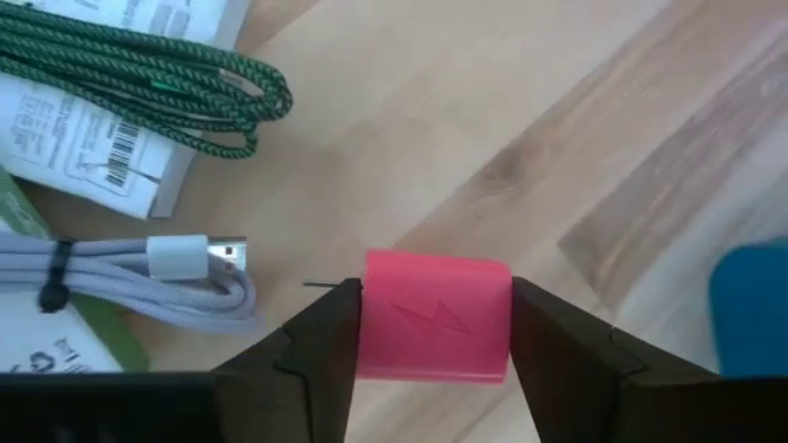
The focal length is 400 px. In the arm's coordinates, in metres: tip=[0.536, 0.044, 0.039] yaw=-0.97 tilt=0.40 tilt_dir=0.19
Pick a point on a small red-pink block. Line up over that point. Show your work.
Small red-pink block: pixel (434, 316)
Going straight down, the gripper lands at: (434, 291)
Offset right in the image ≈ -0.003 m
Offset up in the image ≈ -0.006 m
Image right, in the arm's axes = (cos(yaw), sin(yaw)) = (cos(-0.97), sin(-0.97)) = (0.565, -0.825)
Image up, in the arm's axes = (-sin(yaw), cos(yaw)) = (0.825, 0.565)
Move = offset right × image right + offset up × image up = -0.003 × (0.565, -0.825) + (-0.006) × (0.825, 0.565) = (-0.007, -0.001) m
New position = tip + move = (0.536, 0.044) + (-0.007, -0.001) = (0.529, 0.043) m
Length of the move = √((-0.007)² + (-0.001)²) = 0.007 m
Lined up to begin with (within 0.02 m)? 0.007 < 0.02, so yes
